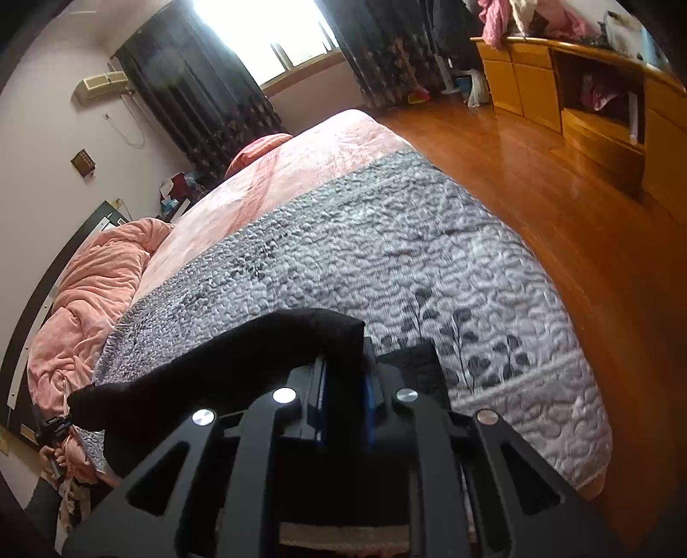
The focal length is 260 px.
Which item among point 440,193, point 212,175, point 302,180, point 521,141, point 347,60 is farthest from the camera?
point 212,175

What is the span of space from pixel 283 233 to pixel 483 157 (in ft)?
4.18

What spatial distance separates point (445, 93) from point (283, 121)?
187.5 cm

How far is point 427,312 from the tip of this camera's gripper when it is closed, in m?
0.20

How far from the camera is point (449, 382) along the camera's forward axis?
0.25m

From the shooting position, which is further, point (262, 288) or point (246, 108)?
point (246, 108)

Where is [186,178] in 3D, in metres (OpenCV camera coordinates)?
(-1.584, -1.033, 2.176)

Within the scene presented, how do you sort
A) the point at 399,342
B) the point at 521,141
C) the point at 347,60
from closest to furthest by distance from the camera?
the point at 399,342
the point at 521,141
the point at 347,60

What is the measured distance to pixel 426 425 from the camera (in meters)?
0.07

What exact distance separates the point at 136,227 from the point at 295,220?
4.331 feet

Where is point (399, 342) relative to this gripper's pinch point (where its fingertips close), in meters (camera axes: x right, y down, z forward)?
(0.063, 0.034, 0.169)

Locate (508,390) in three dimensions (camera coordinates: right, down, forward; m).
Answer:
(0.169, 0.112, 0.217)

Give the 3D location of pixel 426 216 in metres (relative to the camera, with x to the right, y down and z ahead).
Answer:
(0.136, -0.109, 0.419)

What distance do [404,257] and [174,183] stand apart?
2698 mm

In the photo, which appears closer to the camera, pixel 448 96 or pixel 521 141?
pixel 521 141

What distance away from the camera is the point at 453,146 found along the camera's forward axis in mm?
1431

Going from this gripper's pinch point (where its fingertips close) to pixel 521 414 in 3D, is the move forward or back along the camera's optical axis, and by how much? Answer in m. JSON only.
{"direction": "forward", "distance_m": 0.067}

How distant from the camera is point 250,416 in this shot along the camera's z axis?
0.229 ft

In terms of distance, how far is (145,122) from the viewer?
2.04m

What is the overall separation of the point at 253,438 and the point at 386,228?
41.7 cm

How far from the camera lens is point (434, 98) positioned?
7.478 ft

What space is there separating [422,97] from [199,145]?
2.63 metres

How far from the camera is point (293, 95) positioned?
235.9 centimetres

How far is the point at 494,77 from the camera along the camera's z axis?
3.926 ft

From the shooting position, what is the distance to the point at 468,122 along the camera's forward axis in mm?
1585

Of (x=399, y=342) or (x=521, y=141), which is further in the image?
(x=521, y=141)

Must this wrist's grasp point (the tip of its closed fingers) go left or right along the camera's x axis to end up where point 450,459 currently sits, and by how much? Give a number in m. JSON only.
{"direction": "right", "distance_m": 0.026}
